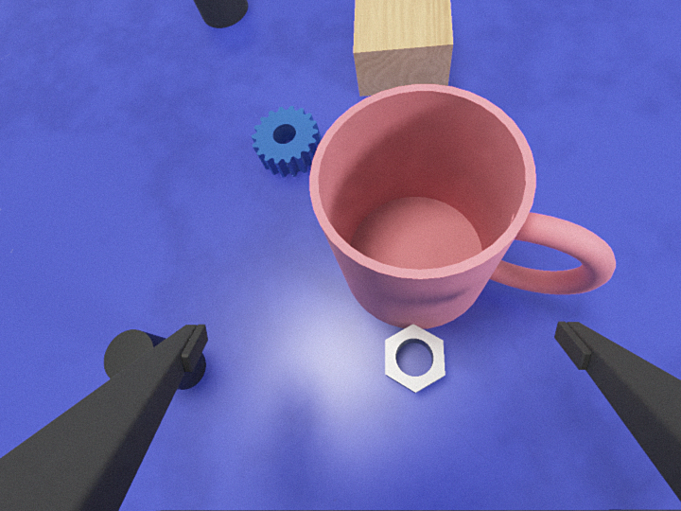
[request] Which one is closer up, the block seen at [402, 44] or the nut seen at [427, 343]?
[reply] the nut
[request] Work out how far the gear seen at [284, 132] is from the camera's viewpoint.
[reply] roughly 24.6 cm
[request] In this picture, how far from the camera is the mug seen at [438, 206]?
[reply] roughly 22.0 cm
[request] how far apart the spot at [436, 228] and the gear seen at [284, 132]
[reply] roughly 10.5 cm
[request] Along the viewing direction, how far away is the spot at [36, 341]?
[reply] roughly 23.1 cm
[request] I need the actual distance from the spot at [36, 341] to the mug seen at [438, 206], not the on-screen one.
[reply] roughly 23.1 cm
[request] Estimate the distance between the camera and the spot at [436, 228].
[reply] roughly 21.5 cm
